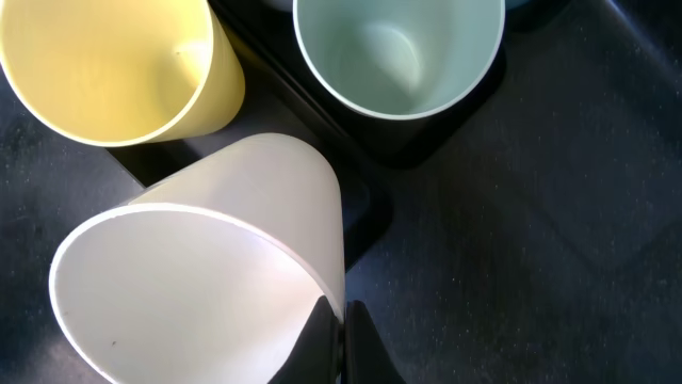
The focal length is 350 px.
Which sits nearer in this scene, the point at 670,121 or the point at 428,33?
the point at 428,33

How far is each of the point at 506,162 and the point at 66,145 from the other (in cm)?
26.7

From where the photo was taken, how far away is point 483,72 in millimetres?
123

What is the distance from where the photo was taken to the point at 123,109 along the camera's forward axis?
0.160 m

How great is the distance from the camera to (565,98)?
0.671 feet

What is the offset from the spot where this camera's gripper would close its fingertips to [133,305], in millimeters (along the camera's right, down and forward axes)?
(-62, 3, 5)

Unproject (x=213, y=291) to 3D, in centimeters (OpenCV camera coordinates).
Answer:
(-4.6, 3.5, 12.7)

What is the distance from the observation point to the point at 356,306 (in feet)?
0.299

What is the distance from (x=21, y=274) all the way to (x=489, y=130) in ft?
0.983

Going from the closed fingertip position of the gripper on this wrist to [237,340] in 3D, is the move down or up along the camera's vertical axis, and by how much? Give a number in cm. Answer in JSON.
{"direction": "down", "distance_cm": 1.9}

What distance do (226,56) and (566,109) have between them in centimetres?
19.1

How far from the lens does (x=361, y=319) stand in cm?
8.4

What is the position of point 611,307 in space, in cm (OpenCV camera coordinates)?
(17.2, 7.1, 21.9)

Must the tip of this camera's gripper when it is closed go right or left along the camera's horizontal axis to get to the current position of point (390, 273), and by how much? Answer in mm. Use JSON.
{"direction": "right", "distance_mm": 31}

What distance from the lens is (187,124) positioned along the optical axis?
0.138 meters

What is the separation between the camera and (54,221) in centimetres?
21.4

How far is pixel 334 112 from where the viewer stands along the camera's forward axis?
0.207 m

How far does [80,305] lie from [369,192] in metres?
0.151

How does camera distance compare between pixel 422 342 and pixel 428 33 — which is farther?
pixel 422 342

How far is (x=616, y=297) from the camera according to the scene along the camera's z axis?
0.218m

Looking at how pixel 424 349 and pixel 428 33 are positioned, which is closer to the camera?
pixel 428 33

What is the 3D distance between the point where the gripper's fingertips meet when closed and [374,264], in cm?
11.8

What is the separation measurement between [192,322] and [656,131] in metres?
0.267

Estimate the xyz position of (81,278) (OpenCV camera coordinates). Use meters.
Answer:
(-0.066, 0.021, 0.089)
